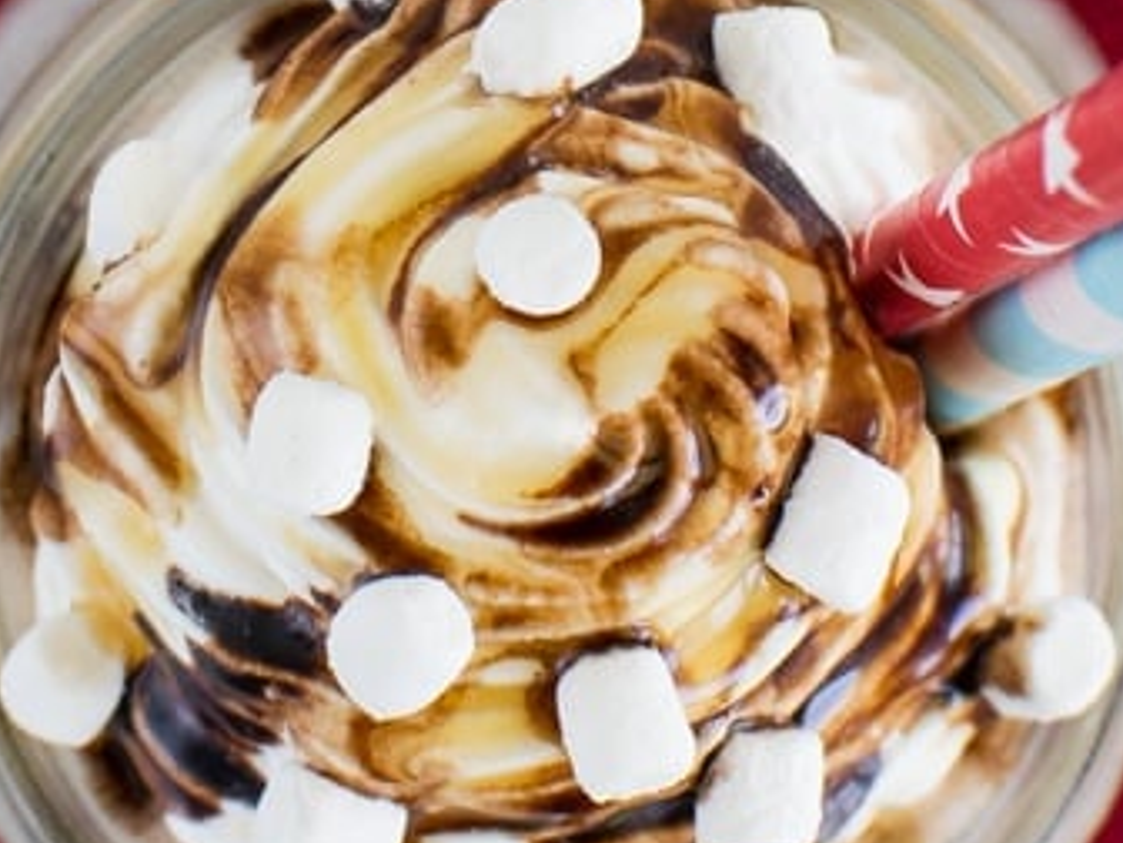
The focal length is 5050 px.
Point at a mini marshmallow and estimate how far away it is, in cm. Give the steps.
Position in the image: (840, 526)
Edges: (830, 607), (850, 443)
Size in pixels = √((850 - 830)² + (607 - 443)²) = 165 px
Physical size ≈ 1.1 cm
Distance = focal length × physical size / size in pixels = 5050 × 1.1 / 165 = 33.7 cm
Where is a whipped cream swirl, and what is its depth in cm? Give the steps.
Position in the image: (513, 459)
Edges: (101, 168), (944, 771)
Size in pixels = √((944 - 101)² + (771 - 168)²) = 1036 px
Physical size ≈ 6.9 cm
Distance = focal length × physical size / size in pixels = 5050 × 6.9 / 1036 = 33.6 cm
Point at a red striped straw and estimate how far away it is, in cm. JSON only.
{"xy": [1101, 155], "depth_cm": 29.8}
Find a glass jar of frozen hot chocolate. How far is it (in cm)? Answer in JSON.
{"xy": [516, 493], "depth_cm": 33.2}
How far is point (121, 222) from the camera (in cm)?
34.4
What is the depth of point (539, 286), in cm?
32.7
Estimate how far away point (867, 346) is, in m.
0.342
